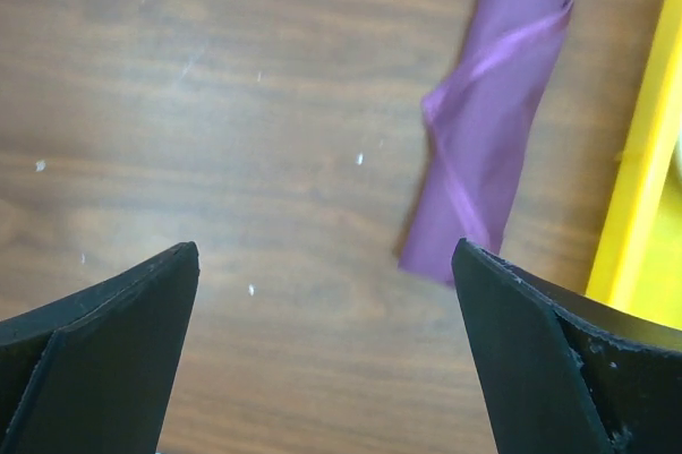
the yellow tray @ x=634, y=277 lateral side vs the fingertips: right
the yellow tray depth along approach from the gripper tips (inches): 2.3
